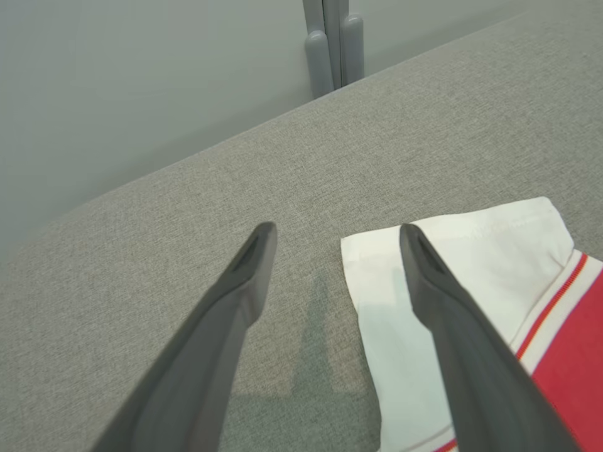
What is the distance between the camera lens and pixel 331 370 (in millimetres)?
173

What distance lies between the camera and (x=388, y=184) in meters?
0.211

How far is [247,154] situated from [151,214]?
87 millimetres

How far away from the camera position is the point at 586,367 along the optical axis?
0.466 ft

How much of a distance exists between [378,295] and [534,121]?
0.588 ft

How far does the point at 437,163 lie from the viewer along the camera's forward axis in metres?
0.211

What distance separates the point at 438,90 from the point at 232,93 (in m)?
0.359

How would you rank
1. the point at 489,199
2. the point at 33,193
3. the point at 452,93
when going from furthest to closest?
the point at 33,193 → the point at 452,93 → the point at 489,199

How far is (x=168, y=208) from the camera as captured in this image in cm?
24.2

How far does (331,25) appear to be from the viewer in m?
0.476

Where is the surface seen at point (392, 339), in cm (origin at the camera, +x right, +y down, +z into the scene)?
(5.3, 6.5, 17.3)

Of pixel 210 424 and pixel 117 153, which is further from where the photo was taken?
pixel 117 153

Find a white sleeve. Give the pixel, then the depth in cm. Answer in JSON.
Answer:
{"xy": [478, 251], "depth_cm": 17.8}

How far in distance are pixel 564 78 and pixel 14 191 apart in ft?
2.302

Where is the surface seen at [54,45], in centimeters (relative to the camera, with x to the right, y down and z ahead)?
(-28.1, -20.6, 35.0)

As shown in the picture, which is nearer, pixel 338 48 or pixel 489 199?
pixel 489 199

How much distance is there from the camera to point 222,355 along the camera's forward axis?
2.69 inches

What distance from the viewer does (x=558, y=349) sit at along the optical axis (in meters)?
0.149
